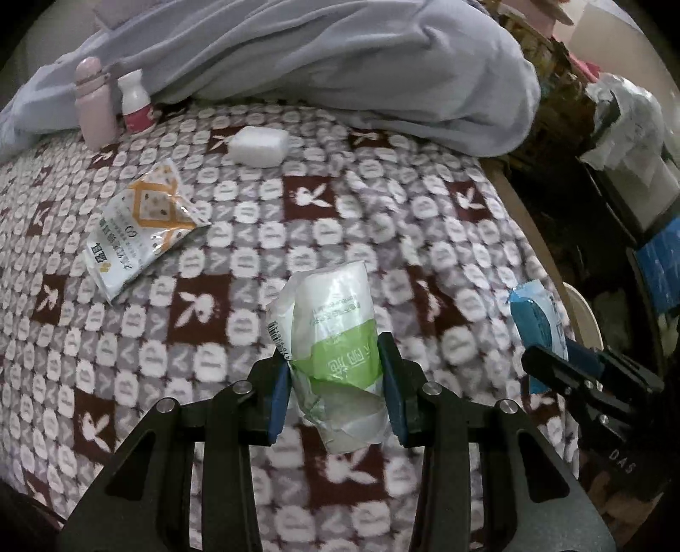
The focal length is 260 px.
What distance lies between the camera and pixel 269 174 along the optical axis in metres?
0.26

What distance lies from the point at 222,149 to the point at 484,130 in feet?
1.09

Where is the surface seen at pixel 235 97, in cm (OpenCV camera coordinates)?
(-14.5, -26.2, 29.3)

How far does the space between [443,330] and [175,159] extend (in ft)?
1.12

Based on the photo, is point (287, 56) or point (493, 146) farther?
point (493, 146)

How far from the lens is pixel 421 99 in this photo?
0.24 metres

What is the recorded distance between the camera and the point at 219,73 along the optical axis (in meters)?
0.24

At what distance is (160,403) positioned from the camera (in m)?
0.06

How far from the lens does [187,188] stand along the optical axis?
23.5cm

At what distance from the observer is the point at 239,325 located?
0.18 meters

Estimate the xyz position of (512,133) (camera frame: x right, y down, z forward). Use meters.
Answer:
(0.240, -0.196, 0.257)

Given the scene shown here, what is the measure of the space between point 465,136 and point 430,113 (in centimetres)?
5.6

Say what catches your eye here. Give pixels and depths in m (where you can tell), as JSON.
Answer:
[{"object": "pink bottle", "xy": [96, 106]}, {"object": "small white-and-red bottle", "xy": [136, 106]}, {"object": "bunched grey-blue duvet", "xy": [340, 64], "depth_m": 0.225}, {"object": "orange-and-white wrapper", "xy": [140, 229], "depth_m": 0.184}, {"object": "green-and-white wrapper", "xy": [336, 306], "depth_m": 0.098}, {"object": "patterned blanket", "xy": [383, 212], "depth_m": 0.223}]

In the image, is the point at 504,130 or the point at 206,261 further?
the point at 504,130

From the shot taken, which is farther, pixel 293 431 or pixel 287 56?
pixel 287 56

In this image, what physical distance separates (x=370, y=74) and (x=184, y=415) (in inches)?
12.90

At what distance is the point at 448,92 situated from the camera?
21.7 centimetres

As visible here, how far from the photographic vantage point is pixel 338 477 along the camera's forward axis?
12.8 cm
